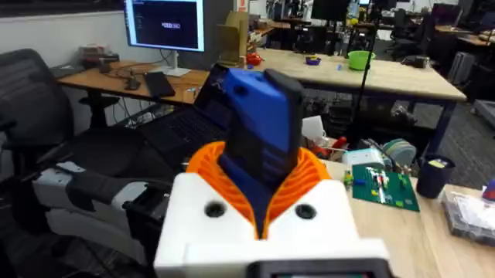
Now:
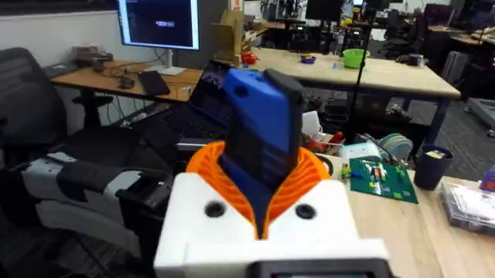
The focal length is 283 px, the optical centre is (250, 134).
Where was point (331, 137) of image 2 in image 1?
[334, 141]
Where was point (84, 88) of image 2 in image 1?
[91, 89]
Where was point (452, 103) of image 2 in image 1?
[458, 105]
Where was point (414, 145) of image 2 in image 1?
[418, 151]
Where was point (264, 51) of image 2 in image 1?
[269, 52]
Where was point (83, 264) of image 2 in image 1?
[88, 264]
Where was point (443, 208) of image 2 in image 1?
[445, 217]
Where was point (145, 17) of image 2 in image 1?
[152, 18]
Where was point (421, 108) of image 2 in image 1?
[426, 110]
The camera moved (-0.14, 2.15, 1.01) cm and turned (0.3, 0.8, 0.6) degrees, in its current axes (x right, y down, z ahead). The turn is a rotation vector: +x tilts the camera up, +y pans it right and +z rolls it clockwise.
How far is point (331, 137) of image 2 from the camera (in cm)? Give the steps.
Match in image 1: (334, 141)
Lens distortion: small
Corrected for the turn = (334, 141) rotated by (-0.3, -0.8, -0.6) degrees = (330, 142)
Disparity in y = 142 − 137 = 5 px, too small to triangulate
Estimated depth ≈ 118.5 cm
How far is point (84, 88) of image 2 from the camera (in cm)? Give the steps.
Match in image 1: (91, 89)
Lens distortion: small
Corrected for the turn = (91, 89) rotated by (-0.3, -0.8, -0.6) degrees = (85, 92)
Disparity in y = 92 − 88 = 4 px, too small to triangulate
Estimated depth ≈ 169.3 cm
